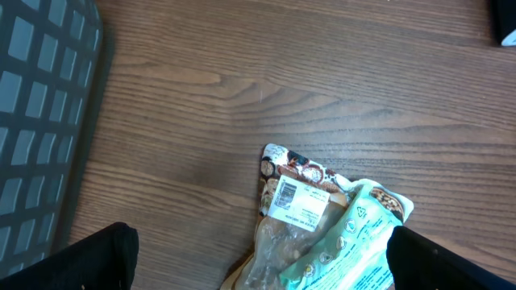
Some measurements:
**Question:** Suppose the packet at (307, 245) were carried across to the other side of the gripper. Would the gripper then be to the left of it, as the camera sees it?
**Answer:** No

**Question:** Which sideways direction, right or left, would bring the gripper nearer to the packet at (307, 245) as the camera sees it?
**Answer:** Right

